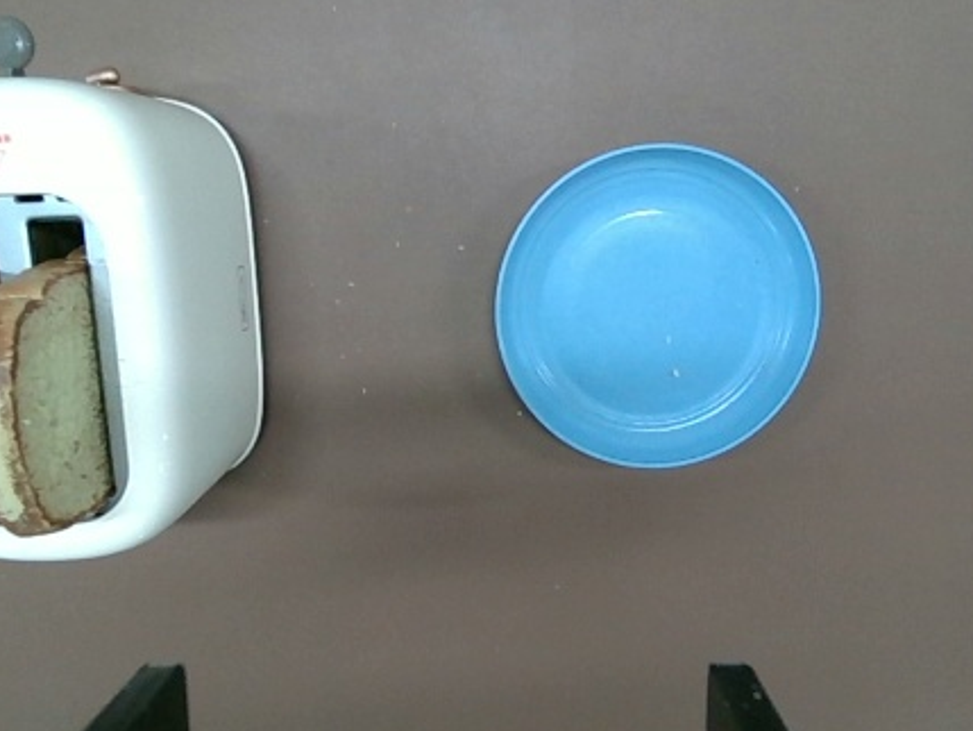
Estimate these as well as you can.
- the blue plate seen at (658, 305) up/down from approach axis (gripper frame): 56 mm up.
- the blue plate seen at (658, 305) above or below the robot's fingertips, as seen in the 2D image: Above.
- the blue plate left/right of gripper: Right.
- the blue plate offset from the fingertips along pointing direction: 394 mm.
